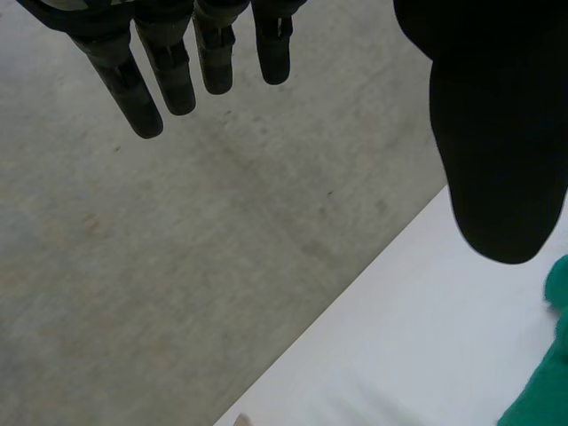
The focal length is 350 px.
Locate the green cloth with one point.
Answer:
(541, 390)

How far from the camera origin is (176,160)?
0.656 metres

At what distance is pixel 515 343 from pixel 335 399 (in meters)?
0.210

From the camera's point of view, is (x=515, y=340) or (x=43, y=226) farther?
(x=43, y=226)

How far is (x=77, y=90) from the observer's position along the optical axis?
625mm

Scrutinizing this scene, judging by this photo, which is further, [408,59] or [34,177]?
[408,59]

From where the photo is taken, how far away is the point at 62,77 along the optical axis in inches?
24.43

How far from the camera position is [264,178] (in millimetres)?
698

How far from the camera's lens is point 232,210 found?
0.673 meters

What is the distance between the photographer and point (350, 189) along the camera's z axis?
74.5 centimetres

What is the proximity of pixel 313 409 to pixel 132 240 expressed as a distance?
410 mm

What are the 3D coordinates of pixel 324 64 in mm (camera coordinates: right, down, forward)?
(87, -336, 768)

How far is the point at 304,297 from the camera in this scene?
0.689m

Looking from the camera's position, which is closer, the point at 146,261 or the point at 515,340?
the point at 515,340

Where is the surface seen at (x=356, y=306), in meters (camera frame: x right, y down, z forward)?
(0.123, 0.156, 0.600)

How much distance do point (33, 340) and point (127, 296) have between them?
0.502ft

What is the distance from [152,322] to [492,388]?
521 mm

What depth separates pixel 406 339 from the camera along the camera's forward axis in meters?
0.415
